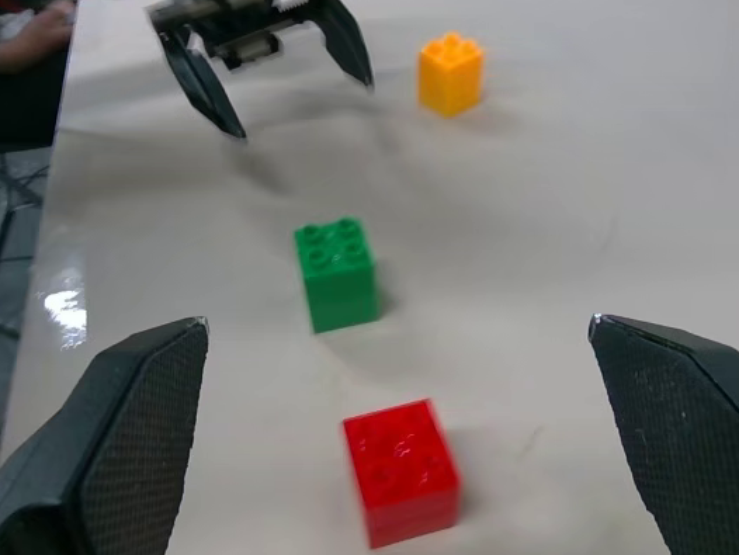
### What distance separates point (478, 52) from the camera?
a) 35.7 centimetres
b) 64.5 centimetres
a

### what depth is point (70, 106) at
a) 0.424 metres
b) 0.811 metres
a

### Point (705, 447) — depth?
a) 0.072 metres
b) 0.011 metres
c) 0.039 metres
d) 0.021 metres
a

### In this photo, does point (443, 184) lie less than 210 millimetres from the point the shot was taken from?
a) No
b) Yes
a

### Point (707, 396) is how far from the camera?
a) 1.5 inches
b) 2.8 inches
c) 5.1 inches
b

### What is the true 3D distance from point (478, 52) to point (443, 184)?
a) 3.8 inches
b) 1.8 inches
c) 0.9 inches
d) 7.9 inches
a

